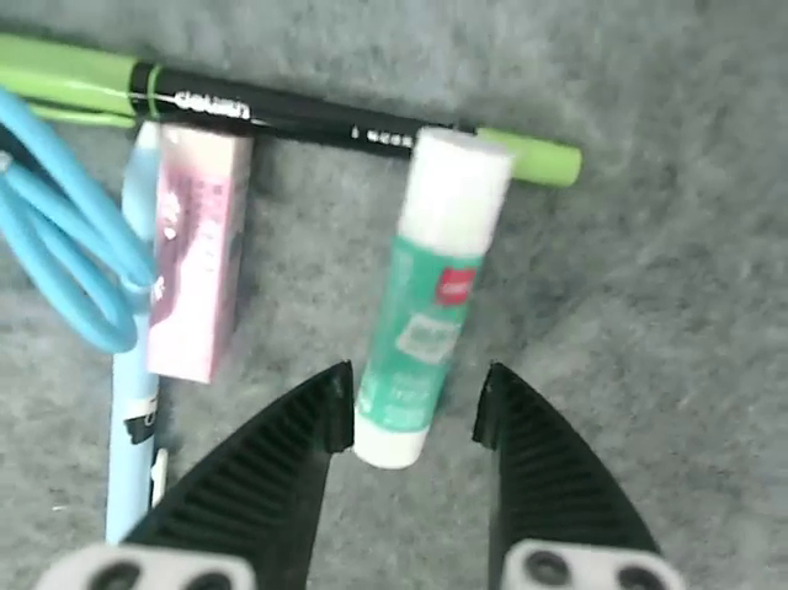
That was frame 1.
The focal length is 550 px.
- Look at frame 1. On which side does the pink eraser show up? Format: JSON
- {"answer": "left"}
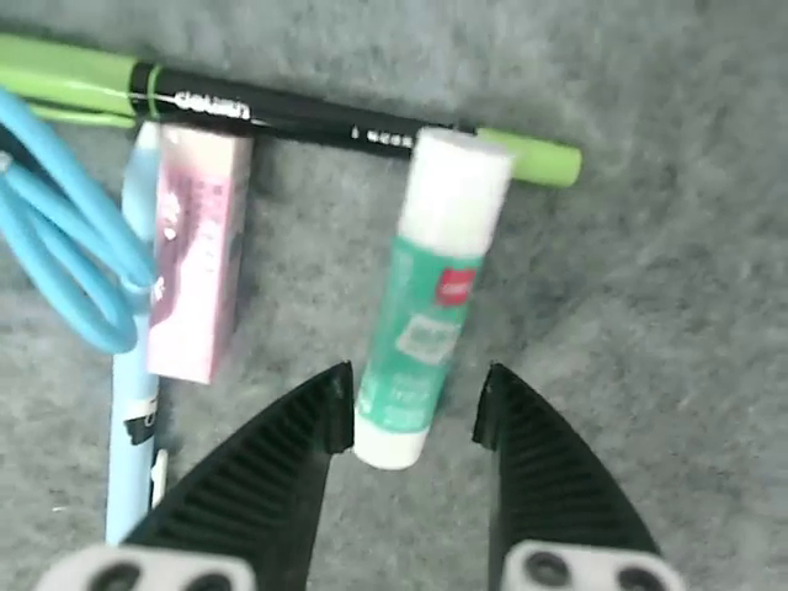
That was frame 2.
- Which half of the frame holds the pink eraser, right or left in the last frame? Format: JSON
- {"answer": "left"}
